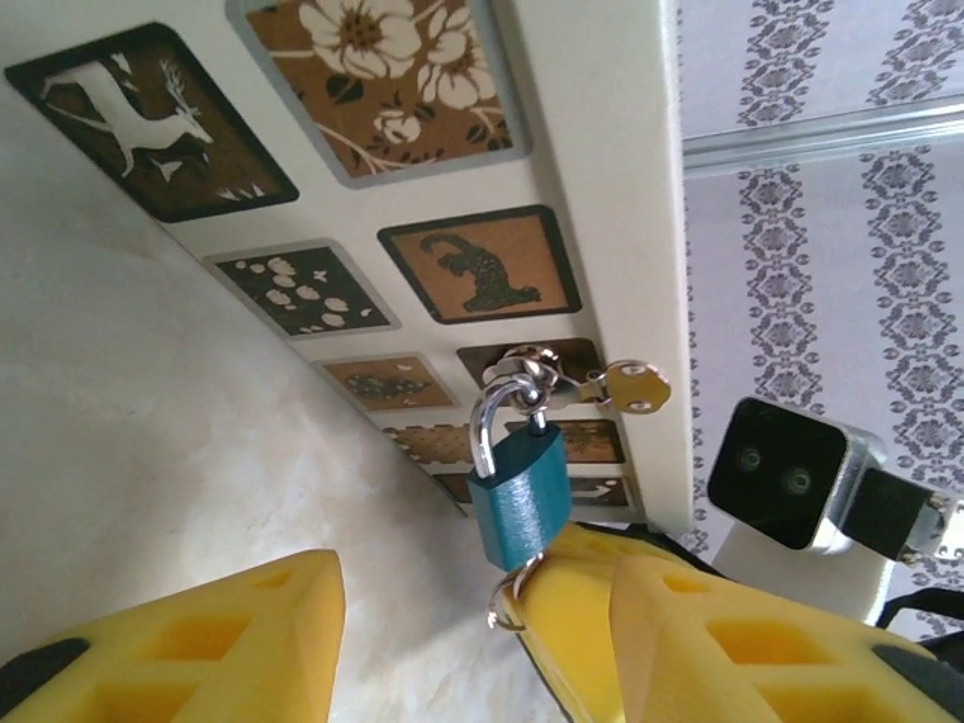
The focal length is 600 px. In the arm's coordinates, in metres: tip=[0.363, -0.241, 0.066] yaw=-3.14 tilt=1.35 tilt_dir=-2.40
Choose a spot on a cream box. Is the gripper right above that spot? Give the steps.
Cream box: pixel (603, 149)
Where the gripper would land: (213, 572)
Offset right in the picture ~ -0.029 m, after correcting for the viewing angle (in raw pixels, the point is right of the landing spot)
Offset up in the picture ~ 0.054 m
Picture right, in the arm's axes = (cos(yaw), sin(yaw)) = (cos(-3.14), sin(-3.14)) = (-1.000, -0.002)
Picture up, in the arm's axes = (-sin(yaw), cos(yaw)) = (0.002, -1.000)
Move = offset right * picture right + offset up * picture up = -0.029 * (-1.000, -0.002) + 0.054 * (0.002, -1.000) = (0.029, -0.054) m
Target = tip + move = (0.363, -0.241) + (0.029, -0.054) = (0.392, -0.295) m
Length of the move = sqrt(0.029**2 + (-0.054)**2) = 0.061 m
Lined up (within 0.02 m)? 0.061 >= 0.02, so no
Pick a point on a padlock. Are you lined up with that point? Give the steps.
Padlock: pixel (520, 505)
Where the gripper would land: (213, 572)
Offset right in the picture ~ 0.030 m
Offset up in the picture ~ 0.013 m
Picture right, in the arm's axes = (cos(yaw), sin(yaw)) = (cos(-3.14), sin(-3.14)) = (-1.000, -0.002)
Picture up, in the arm's axes = (-sin(yaw), cos(yaw)) = (0.002, -1.000)
Move = offset right * picture right + offset up * picture up = 0.030 * (-1.000, -0.002) + 0.013 * (0.002, -1.000) = (-0.030, -0.013) m
Target = tip + move = (0.363, -0.241) + (-0.030, -0.013) = (0.333, -0.254) m
Length of the move = sqrt((-0.030)**2 + (-0.013)**2) = 0.033 m
Lined up (within 0.02 m)? 0.033 >= 0.02, so no
